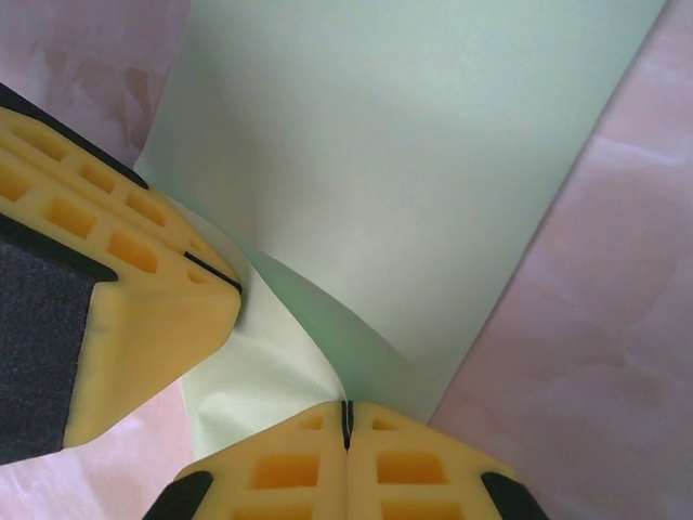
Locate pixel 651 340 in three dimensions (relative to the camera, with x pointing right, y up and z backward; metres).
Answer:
(0.052, -0.013, -0.072)

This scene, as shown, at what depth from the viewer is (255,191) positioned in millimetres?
103

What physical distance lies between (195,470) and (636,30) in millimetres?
101

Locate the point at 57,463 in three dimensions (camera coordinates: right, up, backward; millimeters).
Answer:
(-96, -66, -140)

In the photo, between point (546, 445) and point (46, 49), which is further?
point (46, 49)

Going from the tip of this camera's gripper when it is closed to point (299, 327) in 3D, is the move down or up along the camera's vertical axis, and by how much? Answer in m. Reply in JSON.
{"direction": "up", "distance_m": 0.021}

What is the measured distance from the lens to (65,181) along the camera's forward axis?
0.081m

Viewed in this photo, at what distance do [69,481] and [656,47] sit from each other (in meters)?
0.190

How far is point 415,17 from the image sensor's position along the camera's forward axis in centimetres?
8.5

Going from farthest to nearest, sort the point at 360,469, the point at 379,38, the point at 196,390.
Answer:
the point at 196,390 > the point at 379,38 > the point at 360,469

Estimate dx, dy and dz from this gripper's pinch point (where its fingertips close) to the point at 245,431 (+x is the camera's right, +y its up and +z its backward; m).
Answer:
(-0.026, -0.006, -0.012)

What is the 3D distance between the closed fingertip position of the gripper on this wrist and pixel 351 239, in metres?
0.041

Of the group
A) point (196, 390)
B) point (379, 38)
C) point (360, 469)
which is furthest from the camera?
point (196, 390)

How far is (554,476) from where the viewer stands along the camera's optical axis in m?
0.079

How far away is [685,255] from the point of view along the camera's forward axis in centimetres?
6.9

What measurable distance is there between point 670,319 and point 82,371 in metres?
0.098

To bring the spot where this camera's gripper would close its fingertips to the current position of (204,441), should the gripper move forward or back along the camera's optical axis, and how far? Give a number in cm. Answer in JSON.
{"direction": "forward", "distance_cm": 1.8}

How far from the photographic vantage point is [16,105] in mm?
88

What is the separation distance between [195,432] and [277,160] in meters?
0.075

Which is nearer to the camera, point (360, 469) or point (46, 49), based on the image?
point (360, 469)

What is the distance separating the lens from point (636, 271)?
0.238ft

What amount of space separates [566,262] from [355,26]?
6.4cm

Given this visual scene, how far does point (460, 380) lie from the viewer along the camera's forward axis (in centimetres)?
8.6

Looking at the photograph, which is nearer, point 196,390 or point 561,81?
point 561,81

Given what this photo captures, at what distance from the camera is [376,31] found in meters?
0.088

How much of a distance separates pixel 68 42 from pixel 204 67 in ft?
0.177

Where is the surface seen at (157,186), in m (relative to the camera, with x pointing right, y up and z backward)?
(-0.051, 0.021, -0.115)
